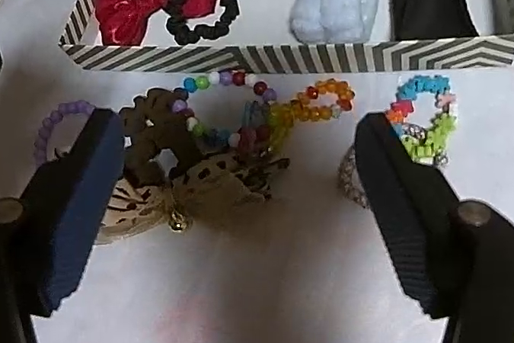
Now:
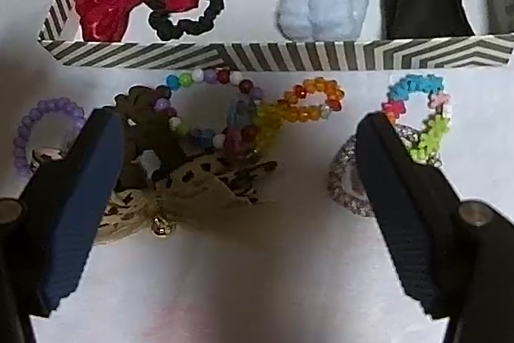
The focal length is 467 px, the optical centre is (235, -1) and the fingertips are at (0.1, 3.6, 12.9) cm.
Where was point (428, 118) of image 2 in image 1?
[435, 117]
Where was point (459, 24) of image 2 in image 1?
[464, 25]
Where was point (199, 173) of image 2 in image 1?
[214, 170]
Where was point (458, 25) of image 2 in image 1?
[463, 27]
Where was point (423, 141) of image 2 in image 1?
[430, 138]
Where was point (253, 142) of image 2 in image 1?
[267, 141]
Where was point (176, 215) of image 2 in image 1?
[191, 211]
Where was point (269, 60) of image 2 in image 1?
[282, 62]
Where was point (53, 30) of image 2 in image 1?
[74, 35]
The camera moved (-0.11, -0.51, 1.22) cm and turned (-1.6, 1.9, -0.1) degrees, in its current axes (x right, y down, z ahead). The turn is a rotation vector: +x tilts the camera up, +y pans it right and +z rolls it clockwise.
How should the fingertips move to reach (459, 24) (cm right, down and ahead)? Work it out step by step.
Same point in image 1: (464, 25)
Lens distortion: too large to triangulate
Estimated depth: about 25.3 cm
Right of the camera: about 13.2 cm
Down from the camera: about 1.4 cm
Offset = (right, down, depth) - fingertips = (13.2, 1.4, 25.3) - (0.1, 3.6, 12.9) = (13.1, -2.2, 12.4) cm
Would the fingertips close on that exact spot? no
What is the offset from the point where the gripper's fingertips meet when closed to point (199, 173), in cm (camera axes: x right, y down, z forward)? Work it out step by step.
Same point in image 1: (214, 170)
Lens distortion: small
Without the rotation = (214, 170) rotated by (1.6, -1.9, 0.1) degrees = (198, 156)
Parallax in y = 156 - 173 = -17 px
Pixels from centre = 156 - (-1) = 157 px
Depth = (focal length * move down - pixels from centre * move ahead) / parallax = (467 * (-0.51) - 157 * 1.22) / (-17) = (-238.17 - 191.54) / (-17) = -429.71 / (-17) = 25.3 cm
Right of the camera: about -2.1 cm
Down from the camera: about 9.9 cm
Offset = (right, down, depth) - fingertips = (-2.1, 9.9, 25.3) - (0.1, 3.6, 12.9) = (-2.2, 6.3, 12.4) cm
Would the fingertips close on that exact spot? no
